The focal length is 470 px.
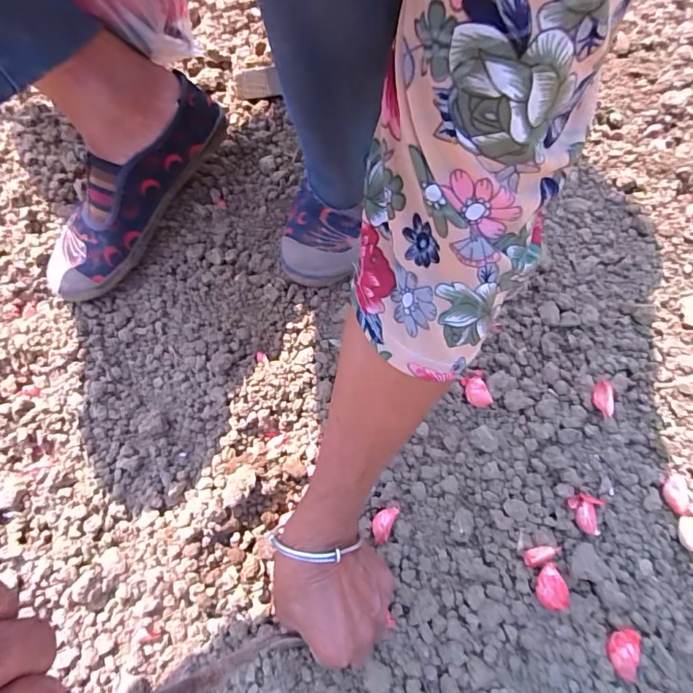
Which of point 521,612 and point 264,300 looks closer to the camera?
point 521,612

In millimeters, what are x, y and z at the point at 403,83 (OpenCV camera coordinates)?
(20, -91, 162)

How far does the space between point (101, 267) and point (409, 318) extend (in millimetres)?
346

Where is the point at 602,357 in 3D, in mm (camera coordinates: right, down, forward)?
(237, 10, 435)

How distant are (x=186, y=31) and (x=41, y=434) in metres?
0.40

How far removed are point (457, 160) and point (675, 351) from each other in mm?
388

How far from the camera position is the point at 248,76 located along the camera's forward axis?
527mm

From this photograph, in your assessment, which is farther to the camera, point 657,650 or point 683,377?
point 683,377

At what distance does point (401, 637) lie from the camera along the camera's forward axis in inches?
14.76

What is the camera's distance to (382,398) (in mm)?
249

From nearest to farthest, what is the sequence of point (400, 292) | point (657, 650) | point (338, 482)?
point (400, 292) → point (338, 482) → point (657, 650)

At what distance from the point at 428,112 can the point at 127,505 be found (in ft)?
1.33

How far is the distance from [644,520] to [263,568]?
32.5 cm

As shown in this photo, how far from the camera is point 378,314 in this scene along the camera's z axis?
232 mm

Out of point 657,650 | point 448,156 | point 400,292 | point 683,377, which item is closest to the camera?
point 448,156

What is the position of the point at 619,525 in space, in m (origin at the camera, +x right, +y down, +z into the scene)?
(0.233, 0.152, 0.402)

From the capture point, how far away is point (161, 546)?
40.2 cm

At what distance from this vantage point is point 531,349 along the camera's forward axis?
0.45 metres

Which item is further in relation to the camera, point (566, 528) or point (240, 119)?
point (240, 119)

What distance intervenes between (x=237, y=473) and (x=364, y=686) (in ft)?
0.64

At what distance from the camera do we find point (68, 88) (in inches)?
14.77

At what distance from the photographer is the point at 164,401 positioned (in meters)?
0.45

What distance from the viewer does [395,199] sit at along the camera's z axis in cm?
19.4
